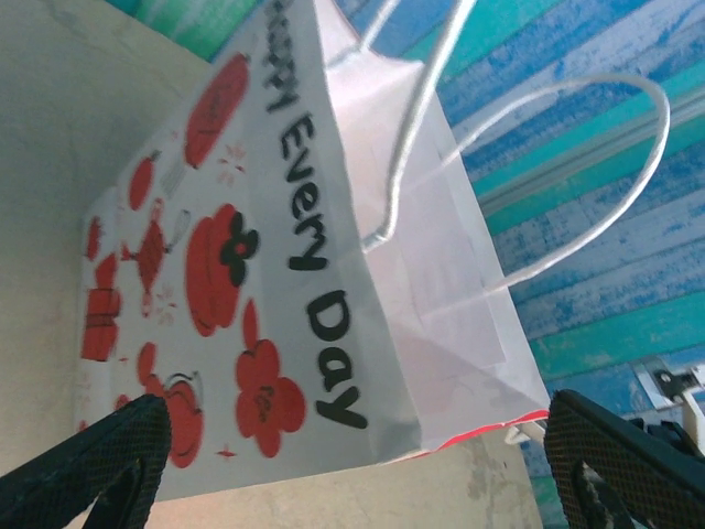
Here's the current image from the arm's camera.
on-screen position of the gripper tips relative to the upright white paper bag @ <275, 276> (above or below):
Below.
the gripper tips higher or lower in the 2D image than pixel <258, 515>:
Higher.
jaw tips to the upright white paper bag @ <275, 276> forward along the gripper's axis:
6.9 cm.
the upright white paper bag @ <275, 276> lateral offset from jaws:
Left: 3.0 cm.
